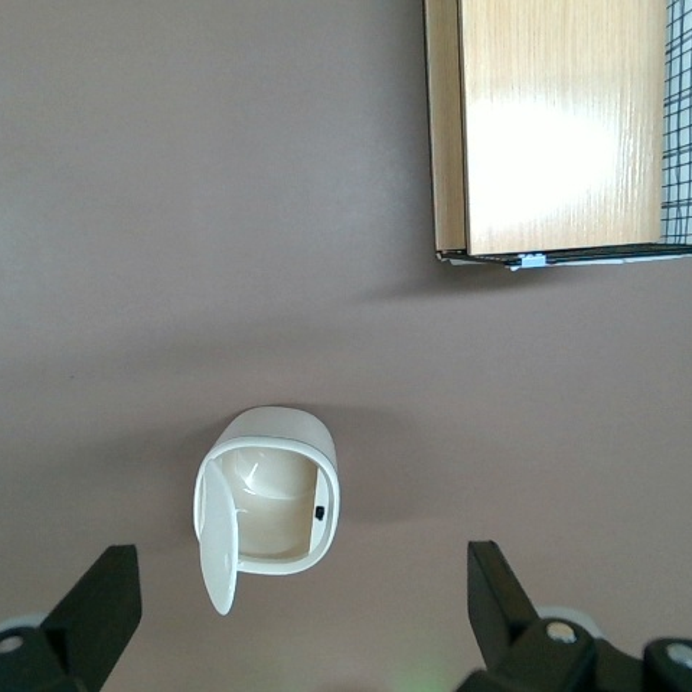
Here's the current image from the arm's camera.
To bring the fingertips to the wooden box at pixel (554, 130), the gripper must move 17.7 cm right, 18.9 cm up and 31.6 cm forward.
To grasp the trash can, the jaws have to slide left.
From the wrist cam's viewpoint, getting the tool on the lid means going down.
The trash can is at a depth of 58.3 cm.
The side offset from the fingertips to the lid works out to 10.6 cm left.
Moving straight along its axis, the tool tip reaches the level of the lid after 32.5 cm.
